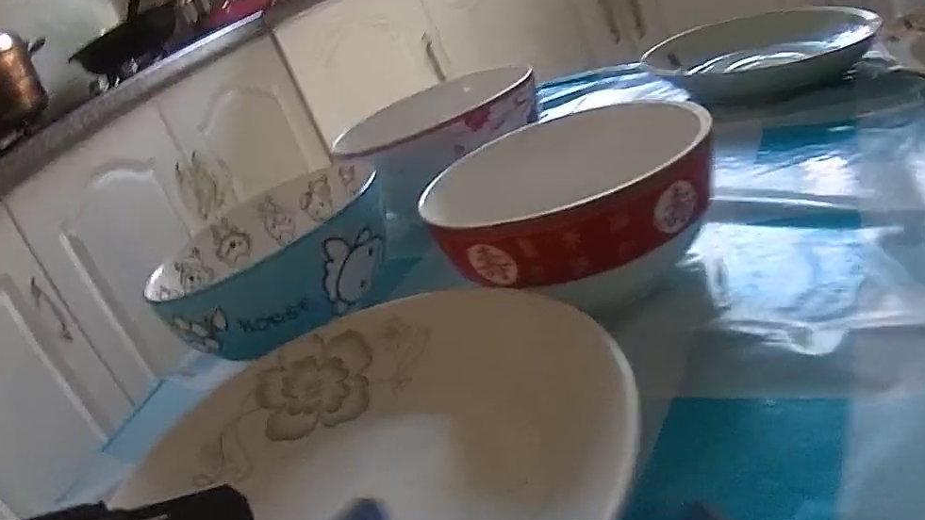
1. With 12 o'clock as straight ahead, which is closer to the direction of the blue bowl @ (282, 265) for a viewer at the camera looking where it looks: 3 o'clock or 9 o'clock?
9 o'clock.
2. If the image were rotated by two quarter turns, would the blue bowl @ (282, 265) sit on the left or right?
Right.
